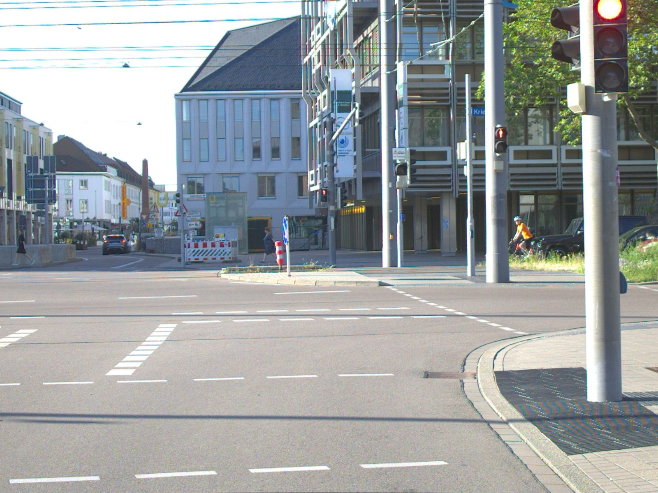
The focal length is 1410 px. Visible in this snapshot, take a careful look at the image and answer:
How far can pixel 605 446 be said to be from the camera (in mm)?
9306

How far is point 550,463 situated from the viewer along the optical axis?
29.3 ft

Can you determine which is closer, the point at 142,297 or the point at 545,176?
the point at 142,297

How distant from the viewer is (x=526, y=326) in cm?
1971

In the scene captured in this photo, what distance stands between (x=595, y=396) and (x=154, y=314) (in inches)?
454

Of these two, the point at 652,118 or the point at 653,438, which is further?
the point at 652,118

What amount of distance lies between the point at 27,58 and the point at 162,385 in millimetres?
25207

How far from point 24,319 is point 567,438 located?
1329cm

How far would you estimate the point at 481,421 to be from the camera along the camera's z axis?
34.9 ft

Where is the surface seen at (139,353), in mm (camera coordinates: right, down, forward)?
(-2145, 1207, 15900)

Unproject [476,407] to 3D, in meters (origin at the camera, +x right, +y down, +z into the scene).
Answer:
(1.21, 1.31, 11.53)

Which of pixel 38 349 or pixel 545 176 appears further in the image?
pixel 545 176

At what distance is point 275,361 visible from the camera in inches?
586

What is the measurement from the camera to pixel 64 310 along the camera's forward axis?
23349mm

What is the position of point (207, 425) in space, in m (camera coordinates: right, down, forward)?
(-0.88, 1.30, 10.24)

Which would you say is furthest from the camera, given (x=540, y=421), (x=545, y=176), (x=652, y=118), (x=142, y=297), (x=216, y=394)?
(x=652, y=118)

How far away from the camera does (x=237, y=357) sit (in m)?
15.4

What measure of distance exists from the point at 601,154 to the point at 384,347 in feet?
174

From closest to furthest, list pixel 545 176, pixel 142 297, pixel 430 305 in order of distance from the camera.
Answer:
1. pixel 430 305
2. pixel 142 297
3. pixel 545 176

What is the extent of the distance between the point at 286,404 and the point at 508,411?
1808 millimetres

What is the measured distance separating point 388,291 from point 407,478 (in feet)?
61.8

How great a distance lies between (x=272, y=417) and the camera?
10835mm

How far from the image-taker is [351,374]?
45.0 ft
